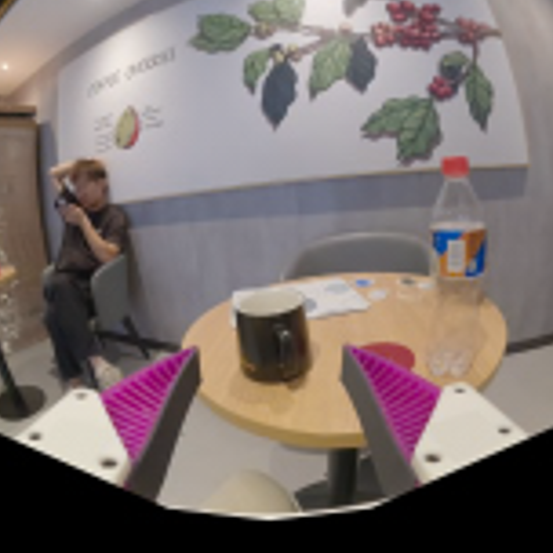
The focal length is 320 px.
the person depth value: 1.7 metres
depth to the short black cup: 0.4 metres
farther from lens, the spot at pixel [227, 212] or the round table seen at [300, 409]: The spot at pixel [227, 212]
